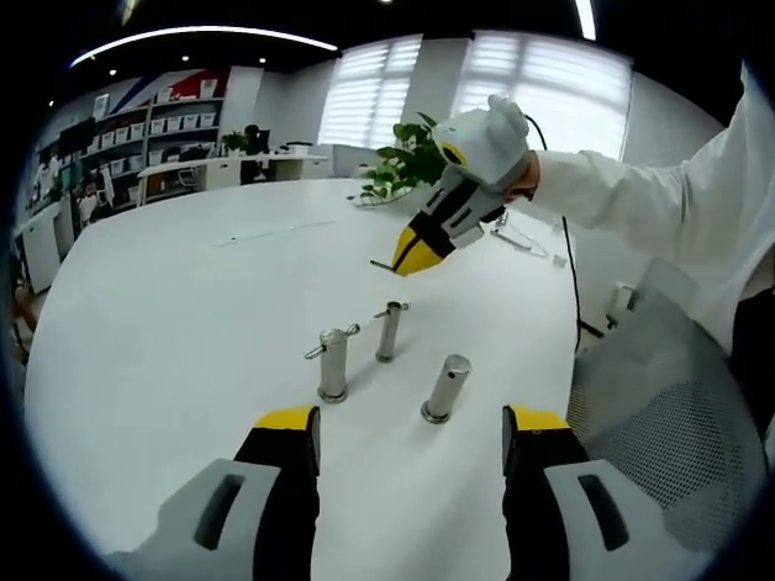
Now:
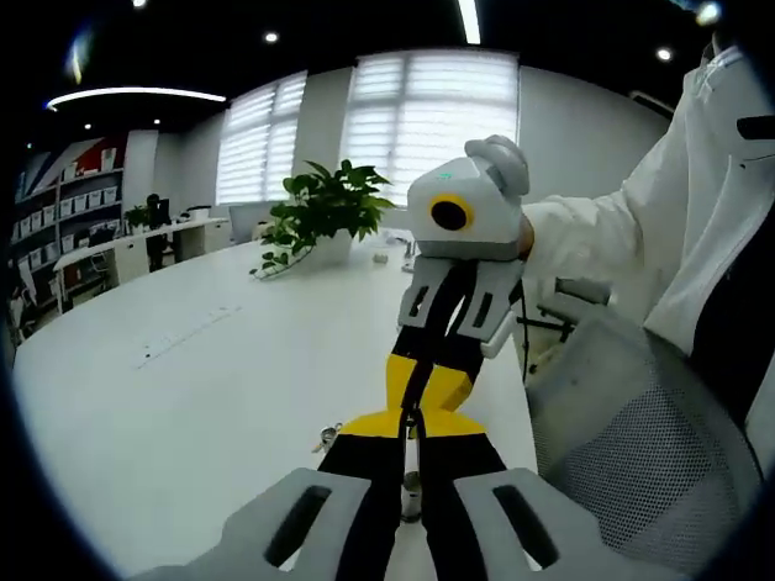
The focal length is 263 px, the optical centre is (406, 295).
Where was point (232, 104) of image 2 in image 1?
[343, 54]
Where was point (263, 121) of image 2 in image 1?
[374, 75]
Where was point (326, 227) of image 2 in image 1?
[428, 176]
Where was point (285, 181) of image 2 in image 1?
[395, 128]
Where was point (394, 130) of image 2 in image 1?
hidden
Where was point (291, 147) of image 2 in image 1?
[401, 103]
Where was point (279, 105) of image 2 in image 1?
[392, 62]
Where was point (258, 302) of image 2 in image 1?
[350, 223]
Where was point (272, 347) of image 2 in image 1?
[355, 256]
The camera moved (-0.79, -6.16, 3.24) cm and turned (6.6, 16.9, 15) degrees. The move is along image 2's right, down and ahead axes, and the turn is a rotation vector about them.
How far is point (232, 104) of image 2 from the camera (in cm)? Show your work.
In image 1: (343, 54)
Lens distortion: too large to triangulate
Depth by eye ≈ 259.3 cm
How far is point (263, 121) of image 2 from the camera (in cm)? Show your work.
In image 1: (374, 75)
Lens distortion: too large to triangulate
Depth by eye ≈ 255.8 cm
